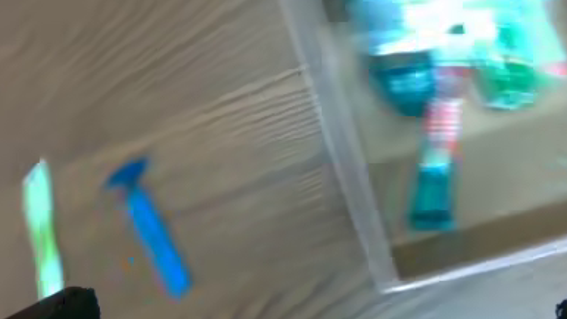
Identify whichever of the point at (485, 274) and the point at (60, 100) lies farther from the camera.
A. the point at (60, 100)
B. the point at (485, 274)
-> A
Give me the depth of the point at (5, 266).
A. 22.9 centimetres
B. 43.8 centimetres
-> B
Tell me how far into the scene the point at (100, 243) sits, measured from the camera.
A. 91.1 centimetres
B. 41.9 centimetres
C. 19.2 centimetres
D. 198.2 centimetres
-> B
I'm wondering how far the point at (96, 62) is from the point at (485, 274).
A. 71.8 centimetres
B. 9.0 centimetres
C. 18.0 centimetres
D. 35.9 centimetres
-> D
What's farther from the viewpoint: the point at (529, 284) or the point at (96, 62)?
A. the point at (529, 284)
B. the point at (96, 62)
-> B
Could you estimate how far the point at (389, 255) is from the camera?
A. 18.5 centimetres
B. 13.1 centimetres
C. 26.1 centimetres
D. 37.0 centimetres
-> D
